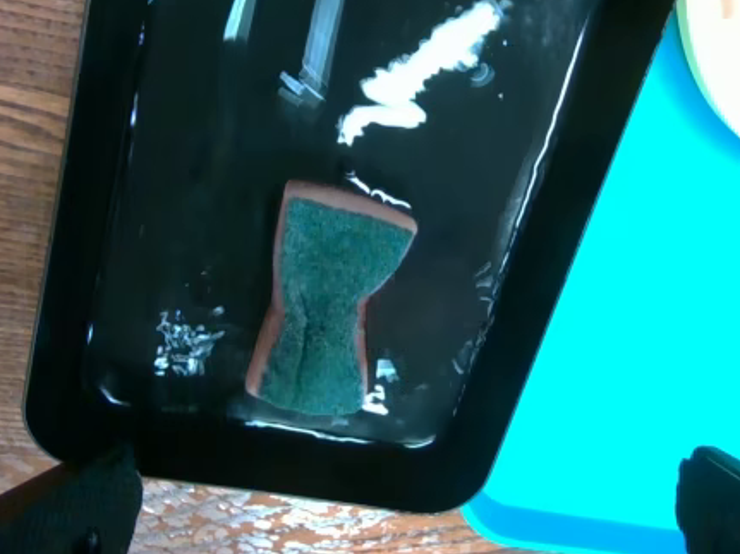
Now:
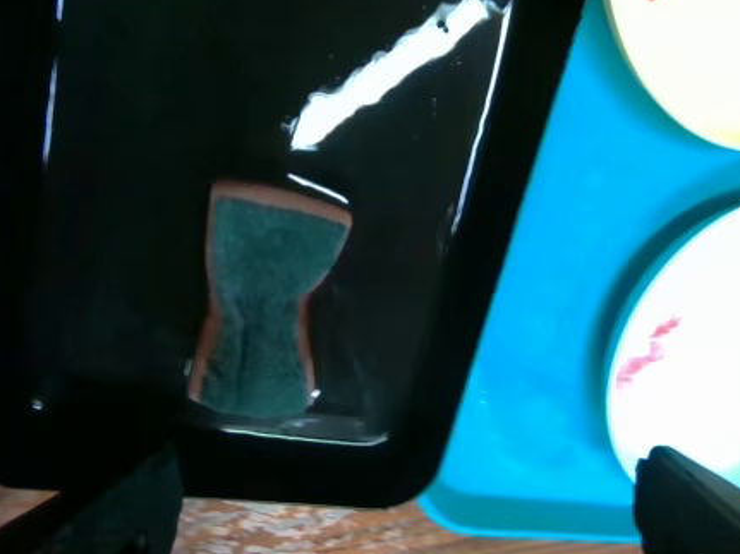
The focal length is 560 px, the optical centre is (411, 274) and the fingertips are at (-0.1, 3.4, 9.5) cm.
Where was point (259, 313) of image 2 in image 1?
[323, 313]
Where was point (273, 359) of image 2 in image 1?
[333, 359]
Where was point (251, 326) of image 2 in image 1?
[314, 325]
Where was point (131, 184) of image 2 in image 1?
[206, 181]
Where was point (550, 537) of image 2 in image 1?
out of view
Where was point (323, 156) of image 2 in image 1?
[391, 164]
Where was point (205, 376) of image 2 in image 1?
[264, 372]
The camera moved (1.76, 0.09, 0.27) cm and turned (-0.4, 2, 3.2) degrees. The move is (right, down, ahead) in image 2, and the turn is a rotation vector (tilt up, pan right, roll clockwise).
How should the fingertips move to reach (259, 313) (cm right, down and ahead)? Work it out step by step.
In image 1: (323, 313)
Lens distortion: small
Corrected for the turn = (323, 313) rotated by (0.4, -2, -3.2) degrees = (305, 315)
Shift in x = 305 − 259 = 46 px
Pixels from centre = 305 − 411 = -106 px
Depth = (focal length × move right − pixels from centre × move ahead) / shift = (560 × 1.76 − (-106) × 0.27) / 46 = (985.6 − (-28.62)) / 46 = 1014.22 / 46 = 22.0 cm
Right of the camera = (x − centre x) × depth / focal length = (259 − 411) × 22.0 / 560 = -6.0 cm
Down from the camera = (y − centre y) × depth / focal length = (313 − 274) × 22.0 / 560 = 1.5 cm
Offset = (right, down, depth) − fingertips = (-6.0, 1.5, 22.0) − (-0.1, 3.4, 9.5) = (-5.9, -1.9, 12.5) cm
Would closing now pinch that exact spot? no
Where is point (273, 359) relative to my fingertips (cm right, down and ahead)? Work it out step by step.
In image 1: (333, 359)
Lens distortion: small
Corrected for the turn = (333, 359) rotated by (0.4, -2, -3.2) degrees = (318, 360)
Shift in x = 318 − 273 = 45 px
Pixels from centre = 318 − 411 = -93 px
Depth = (focal length × move right − pixels from centre × move ahead) / shift = (560 × 1.76 − (-93) × 0.27) / 45 = (985.6 − (-25.11)) / 45 = 1010.71 / 45 = 22.5 cm
Right of the camera = (x − centre x) × depth / focal length = (273 − 411) × 22.5 / 560 = -5.5 cm
Down from the camera = (y − centre y) × depth / focal length = (359 − 274) × 22.5 / 560 = 3.4 cm
Offset = (right, down, depth) − fingertips = (-5.5, 3.4, 22.5) − (-0.1, 3.4, 9.5) = (-5.4, 0.0, 13.0) cm
Would closing now pinch that exact spot? no
